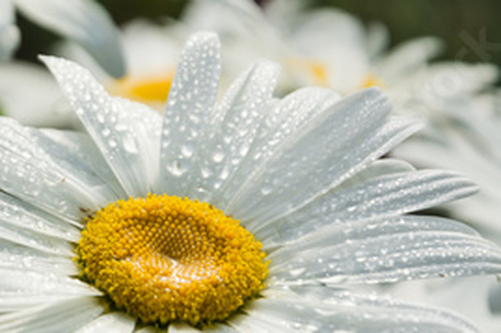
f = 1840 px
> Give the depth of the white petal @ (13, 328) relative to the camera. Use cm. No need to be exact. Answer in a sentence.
The white petal @ (13, 328) lies at roughly 24 cm from the camera.
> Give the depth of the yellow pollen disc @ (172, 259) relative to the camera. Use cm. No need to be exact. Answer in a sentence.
The yellow pollen disc @ (172, 259) lies at roughly 25 cm from the camera.
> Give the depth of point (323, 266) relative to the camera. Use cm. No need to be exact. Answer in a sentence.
Point (323, 266) lies at roughly 25 cm from the camera.
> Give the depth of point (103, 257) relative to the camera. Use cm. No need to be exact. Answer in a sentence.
Point (103, 257) lies at roughly 25 cm from the camera.
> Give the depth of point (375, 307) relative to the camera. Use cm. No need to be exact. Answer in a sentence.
Point (375, 307) lies at roughly 24 cm from the camera.
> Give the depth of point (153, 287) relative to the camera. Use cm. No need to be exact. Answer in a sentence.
Point (153, 287) lies at roughly 25 cm from the camera.
